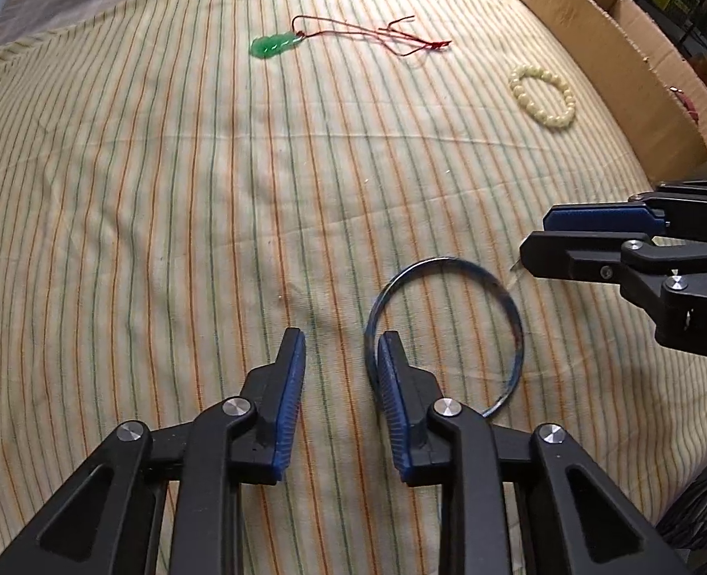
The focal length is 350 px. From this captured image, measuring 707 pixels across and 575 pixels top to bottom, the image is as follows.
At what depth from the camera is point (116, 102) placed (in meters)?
0.142

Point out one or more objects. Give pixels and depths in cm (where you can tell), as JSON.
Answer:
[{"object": "cardboard box", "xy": [622, 40]}, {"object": "cloth", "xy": [108, 234], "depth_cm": 12.5}, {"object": "pale bead bracelet", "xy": [543, 95]}, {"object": "thin blue bangle", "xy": [449, 265]}, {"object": "red cord", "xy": [379, 32]}]

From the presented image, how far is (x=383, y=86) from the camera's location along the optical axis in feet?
0.555

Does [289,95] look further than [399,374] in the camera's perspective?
Yes

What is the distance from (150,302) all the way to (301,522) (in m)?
0.103

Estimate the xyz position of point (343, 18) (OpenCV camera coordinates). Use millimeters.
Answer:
(-5, -179, 185)

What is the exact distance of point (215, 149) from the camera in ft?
0.472

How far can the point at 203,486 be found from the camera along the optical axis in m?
0.054

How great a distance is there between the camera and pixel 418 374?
9.9 cm

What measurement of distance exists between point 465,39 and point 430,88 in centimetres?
7.6

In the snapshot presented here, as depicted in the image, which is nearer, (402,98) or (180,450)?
(180,450)

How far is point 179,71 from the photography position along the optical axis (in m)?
0.153

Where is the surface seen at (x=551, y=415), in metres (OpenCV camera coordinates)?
(0.089, 0.060, 0.134)

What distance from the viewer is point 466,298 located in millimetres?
143

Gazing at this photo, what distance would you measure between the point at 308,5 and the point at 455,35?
107 mm

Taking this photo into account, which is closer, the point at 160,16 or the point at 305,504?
the point at 305,504

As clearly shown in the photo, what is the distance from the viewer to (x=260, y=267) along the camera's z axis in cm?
13.3

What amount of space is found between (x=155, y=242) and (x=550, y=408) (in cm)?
18.5
